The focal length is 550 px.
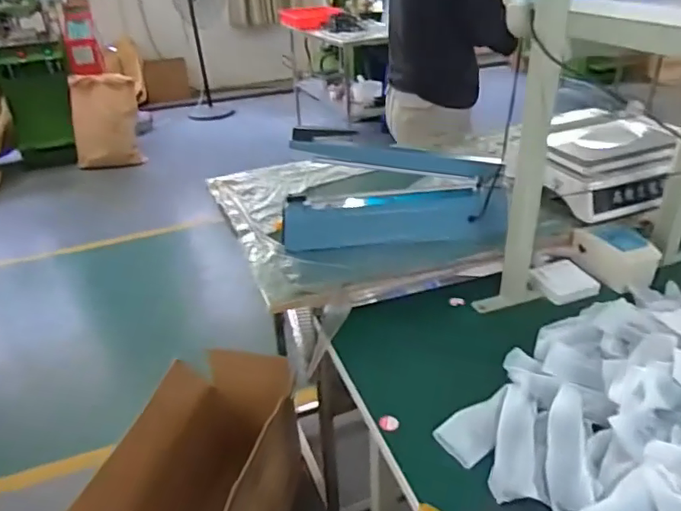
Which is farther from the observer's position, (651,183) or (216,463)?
(216,463)

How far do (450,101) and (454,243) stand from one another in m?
0.896

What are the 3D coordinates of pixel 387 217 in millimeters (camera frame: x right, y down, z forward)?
(86, -70, 1022)

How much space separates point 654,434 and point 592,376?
149mm

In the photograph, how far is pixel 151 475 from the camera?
3.887ft

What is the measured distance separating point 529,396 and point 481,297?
248 mm

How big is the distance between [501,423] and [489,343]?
0.832 feet

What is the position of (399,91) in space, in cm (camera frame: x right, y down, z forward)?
(18.8, -52.7, 177.1)

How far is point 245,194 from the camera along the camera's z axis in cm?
124.2

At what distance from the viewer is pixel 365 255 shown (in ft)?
3.362

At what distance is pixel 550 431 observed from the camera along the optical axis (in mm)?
665

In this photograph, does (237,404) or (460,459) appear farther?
(237,404)

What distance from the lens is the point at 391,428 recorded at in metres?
0.727

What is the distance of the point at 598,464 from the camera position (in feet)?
2.101

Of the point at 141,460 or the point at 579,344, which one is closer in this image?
the point at 579,344

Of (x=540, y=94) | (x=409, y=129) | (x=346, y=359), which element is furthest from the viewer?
(x=409, y=129)

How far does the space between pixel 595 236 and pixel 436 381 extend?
40.2 centimetres

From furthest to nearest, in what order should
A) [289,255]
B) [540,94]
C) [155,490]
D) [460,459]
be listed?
[155,490]
[289,255]
[540,94]
[460,459]

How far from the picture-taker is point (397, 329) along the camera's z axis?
0.927 meters

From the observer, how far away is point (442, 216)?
103.1 cm

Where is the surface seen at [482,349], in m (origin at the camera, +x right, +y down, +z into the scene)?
(0.236, 0.157, 0.923)

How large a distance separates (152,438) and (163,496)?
0.126 metres

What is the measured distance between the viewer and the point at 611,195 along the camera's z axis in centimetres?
102.6
